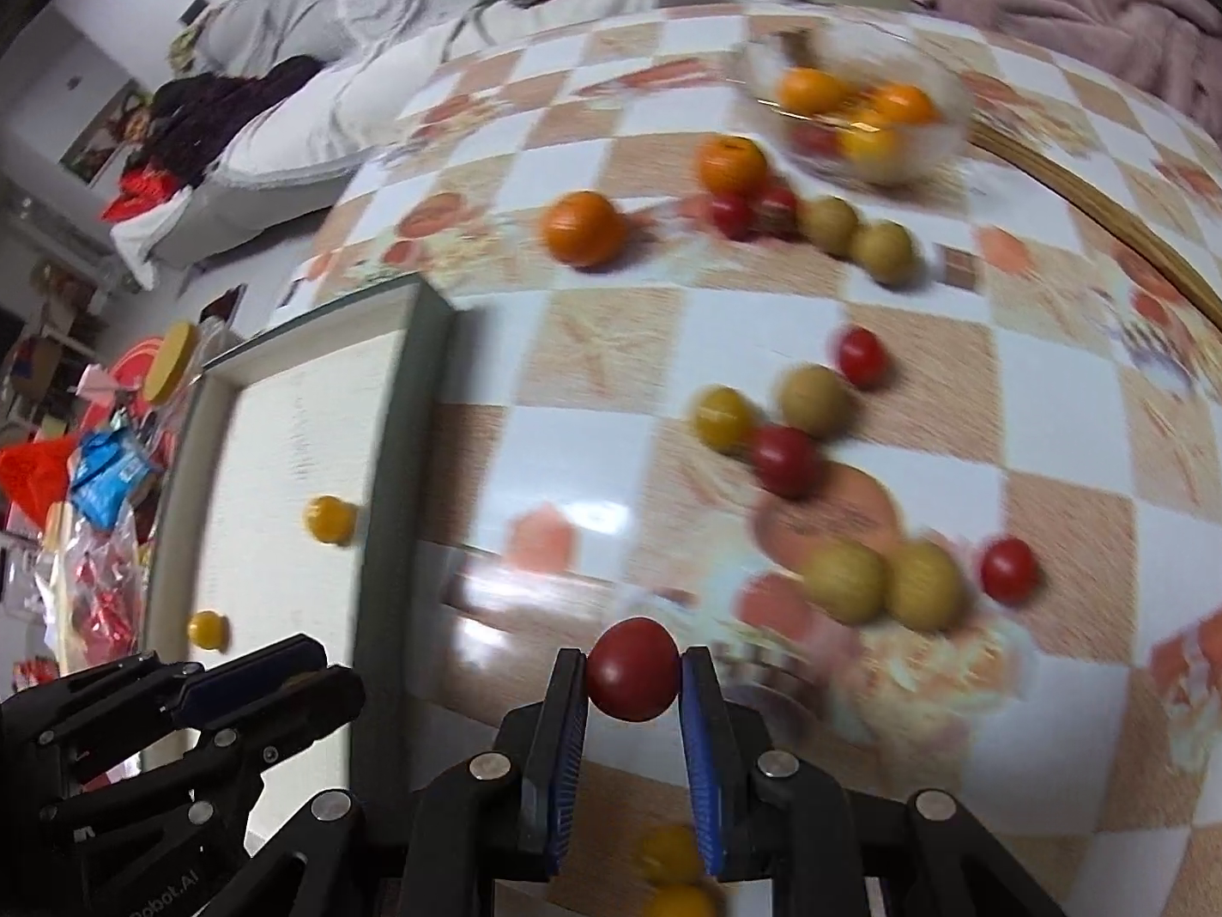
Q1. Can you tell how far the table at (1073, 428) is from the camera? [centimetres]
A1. approximately 14.9 cm

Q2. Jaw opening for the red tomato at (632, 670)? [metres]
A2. approximately 0.021 m

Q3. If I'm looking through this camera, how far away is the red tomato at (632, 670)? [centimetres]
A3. approximately 11.2 cm

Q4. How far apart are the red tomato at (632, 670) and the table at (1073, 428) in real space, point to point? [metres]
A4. approximately 0.189 m

